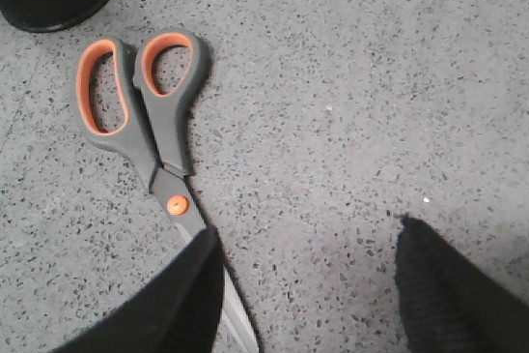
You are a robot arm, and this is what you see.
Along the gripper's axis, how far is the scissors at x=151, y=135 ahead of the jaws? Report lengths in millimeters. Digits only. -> 137
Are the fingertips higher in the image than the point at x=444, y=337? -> yes
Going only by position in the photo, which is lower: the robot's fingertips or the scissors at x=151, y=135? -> the robot's fingertips
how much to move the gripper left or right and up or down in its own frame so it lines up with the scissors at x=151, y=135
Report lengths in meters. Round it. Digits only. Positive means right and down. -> [-0.08, 0.02]
